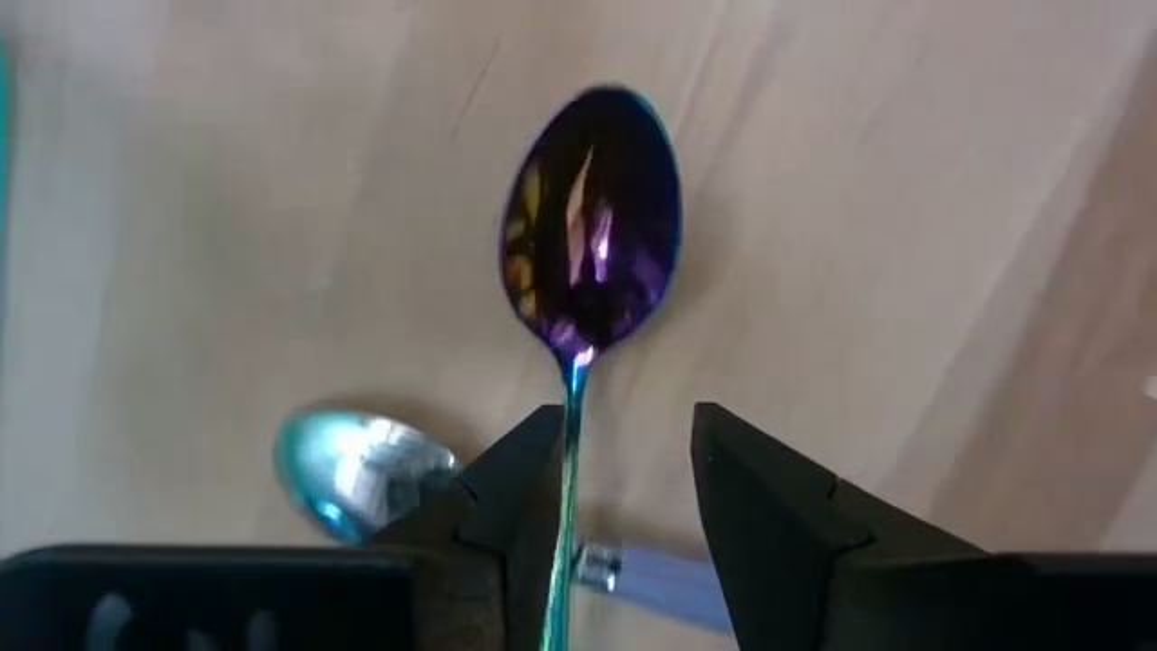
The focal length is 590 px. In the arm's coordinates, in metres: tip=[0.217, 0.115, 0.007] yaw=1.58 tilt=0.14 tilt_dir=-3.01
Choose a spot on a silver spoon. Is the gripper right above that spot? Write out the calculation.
Silver spoon: at (362, 474)
Going straight down, the gripper lands at: (630, 397)
Error right in the image ~ -0.058 m
Error up in the image ~ -0.014 m
Image right, in the arm's axes = (cos(yaw), sin(yaw)) = (cos(1.58), sin(1.58)) = (-0.009, 1.000)
Image up, in the arm's axes = (-sin(yaw), cos(yaw)) = (-1.000, -0.009)
Move = error right * image right + error up * image up = -0.058 * (-0.009, 1.000) + (-0.014) * (-1.000, -0.009) = (0.015, -0.058) m
Goal = tip + move = (0.217, 0.115) + (0.015, -0.058) = (0.232, 0.057) m
Distance to move = sqrt(0.015**2 + (-0.058)**2) = 0.060 m
Lined up (within 0.02 m)? 0.060 >= 0.02, so no
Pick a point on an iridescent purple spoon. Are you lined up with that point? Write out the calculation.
Iridescent purple spoon: at (592, 216)
Going straight down, the gripper lands at: (630, 397)
Error right in the image ~ -0.008 m
Error up in the image ~ 0.040 m
Image right, in the arm's axes = (cos(yaw), sin(yaw)) = (cos(1.58), sin(1.58)) = (-0.009, 1.000)
Image up, in the arm's axes = (-sin(yaw), cos(yaw)) = (-1.000, -0.009)
Move = error right * image right + error up * image up = -0.008 * (-0.009, 1.000) + 0.040 * (-1.000, -0.009) = (-0.040, -0.008) m
Goal = tip + move = (0.217, 0.115) + (-0.040, -0.008) = (0.177, 0.107) m
Distance to move = sqrt((-0.040)**2 + (-0.008)**2) = 0.041 m
Lined up (within 0.02 m)? 0.041 >= 0.02, so no
